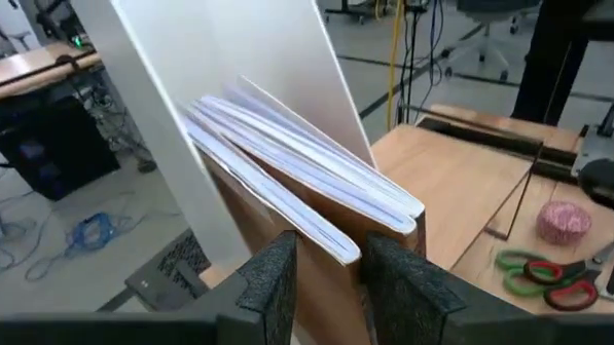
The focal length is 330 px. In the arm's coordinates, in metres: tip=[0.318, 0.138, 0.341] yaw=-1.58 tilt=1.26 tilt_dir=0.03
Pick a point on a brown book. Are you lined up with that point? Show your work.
Brown book: pixel (311, 222)
Where the gripper would land if lowered vertically: (333, 246)
Error right in the image ~ -0.006 m
Error up in the image ~ 0.003 m
Image right, in the arm's axes = (cos(yaw), sin(yaw)) = (cos(-1.58), sin(-1.58)) = (-0.009, -1.000)
Image up, in the arm's axes = (-sin(yaw), cos(yaw)) = (1.000, -0.009)
Move = error right * image right + error up * image up = -0.006 * (-0.009, -1.000) + 0.003 * (1.000, -0.009) = (0.003, 0.006) m
Goal = tip + move = (0.318, 0.138) + (0.003, 0.006) = (0.321, 0.144) m
Distance to move = sqrt(0.003**2 + 0.006**2) = 0.007 m
Lined up (within 0.02 m)? 0.007 < 0.02, so yes
